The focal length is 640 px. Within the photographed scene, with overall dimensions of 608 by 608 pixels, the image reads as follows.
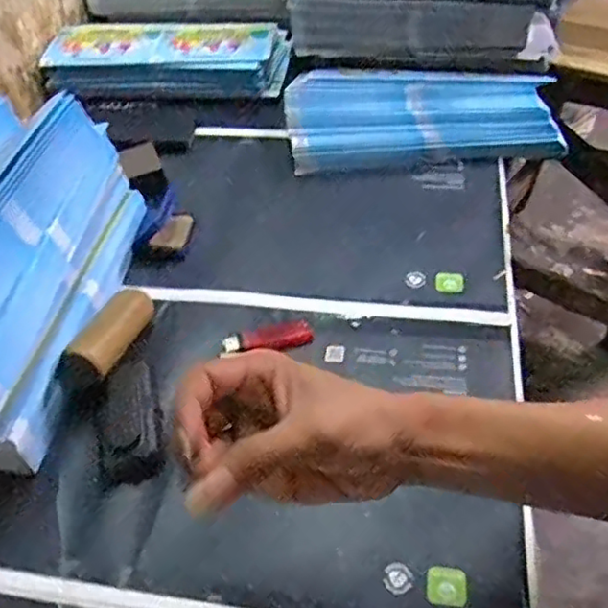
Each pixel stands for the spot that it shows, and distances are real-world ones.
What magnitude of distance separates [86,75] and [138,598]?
0.709 metres

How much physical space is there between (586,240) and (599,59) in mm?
705

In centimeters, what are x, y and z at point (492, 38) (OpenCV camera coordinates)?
(24.8, -34.9, 82.8)

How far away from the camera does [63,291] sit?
55.7 cm

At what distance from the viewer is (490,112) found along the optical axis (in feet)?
2.509

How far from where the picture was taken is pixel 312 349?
589mm

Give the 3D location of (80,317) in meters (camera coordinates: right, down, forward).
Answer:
(-0.201, 0.012, 0.572)

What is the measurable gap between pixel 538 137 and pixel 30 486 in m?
0.630

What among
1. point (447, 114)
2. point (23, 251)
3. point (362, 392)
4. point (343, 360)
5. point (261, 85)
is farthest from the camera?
point (261, 85)

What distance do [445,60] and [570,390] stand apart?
972mm

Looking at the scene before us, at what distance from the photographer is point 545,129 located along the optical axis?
72.7 cm

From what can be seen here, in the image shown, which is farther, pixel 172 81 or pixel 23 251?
pixel 172 81

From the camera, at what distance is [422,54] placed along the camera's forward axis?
859mm

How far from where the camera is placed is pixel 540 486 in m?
0.386

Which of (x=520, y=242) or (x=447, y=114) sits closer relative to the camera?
(x=447, y=114)

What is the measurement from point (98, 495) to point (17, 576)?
77mm

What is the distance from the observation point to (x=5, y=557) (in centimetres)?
47.9

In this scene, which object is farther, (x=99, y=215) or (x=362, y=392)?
(x=99, y=215)

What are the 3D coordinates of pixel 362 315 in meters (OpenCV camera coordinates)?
(0.057, 0.010, 0.616)

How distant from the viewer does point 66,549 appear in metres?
0.479

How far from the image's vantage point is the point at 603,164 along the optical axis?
137.9 centimetres

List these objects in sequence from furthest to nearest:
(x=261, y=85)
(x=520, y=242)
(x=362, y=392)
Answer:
(x=520, y=242) > (x=261, y=85) > (x=362, y=392)

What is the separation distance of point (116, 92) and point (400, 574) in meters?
0.734
